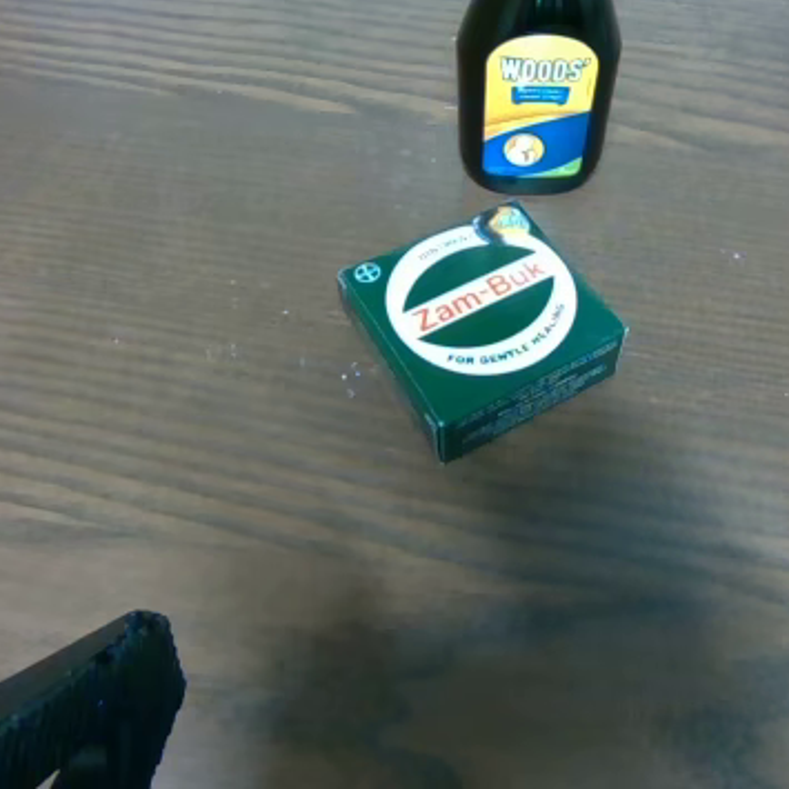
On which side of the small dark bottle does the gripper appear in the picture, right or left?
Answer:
left
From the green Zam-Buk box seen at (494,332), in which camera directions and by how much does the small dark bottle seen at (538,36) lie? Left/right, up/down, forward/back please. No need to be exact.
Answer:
1 cm right, 9 cm up and 1 cm forward
